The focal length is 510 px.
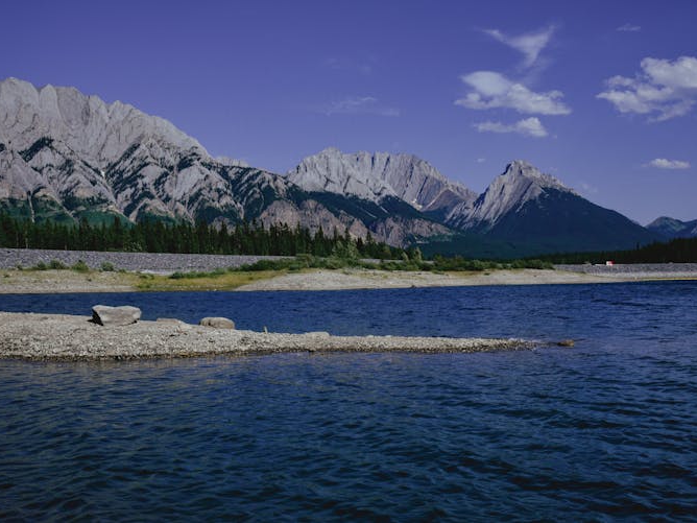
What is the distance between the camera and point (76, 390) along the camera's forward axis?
21.6 metres

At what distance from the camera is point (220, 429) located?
668 inches

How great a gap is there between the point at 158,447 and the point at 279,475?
4.33 metres

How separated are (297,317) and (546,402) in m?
35.1

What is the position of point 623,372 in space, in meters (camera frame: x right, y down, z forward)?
(13.72, 5.53, 25.71)

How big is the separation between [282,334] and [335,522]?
84.8ft

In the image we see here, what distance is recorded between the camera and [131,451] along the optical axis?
48.9ft

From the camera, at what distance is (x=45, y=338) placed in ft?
104

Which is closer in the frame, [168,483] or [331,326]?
[168,483]

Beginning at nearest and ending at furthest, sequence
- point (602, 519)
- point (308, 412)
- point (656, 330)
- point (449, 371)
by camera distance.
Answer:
point (602, 519)
point (308, 412)
point (449, 371)
point (656, 330)

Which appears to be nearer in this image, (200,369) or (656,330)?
(200,369)

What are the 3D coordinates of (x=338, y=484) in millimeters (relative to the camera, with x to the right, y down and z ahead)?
(-247, 5556, 12786)

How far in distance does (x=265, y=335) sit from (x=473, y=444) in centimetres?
2147

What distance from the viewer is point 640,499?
1189 centimetres

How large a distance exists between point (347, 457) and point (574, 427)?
7962mm

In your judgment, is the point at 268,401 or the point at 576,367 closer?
the point at 268,401

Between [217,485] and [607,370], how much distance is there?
21.4 metres

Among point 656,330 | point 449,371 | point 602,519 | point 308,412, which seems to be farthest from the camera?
point 656,330

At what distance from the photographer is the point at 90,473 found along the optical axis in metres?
13.4

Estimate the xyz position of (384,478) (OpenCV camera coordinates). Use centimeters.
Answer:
(92, 558, 1322)

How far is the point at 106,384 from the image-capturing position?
22.7 meters

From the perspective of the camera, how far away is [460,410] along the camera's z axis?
19.2 meters

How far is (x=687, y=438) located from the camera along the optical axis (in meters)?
16.0
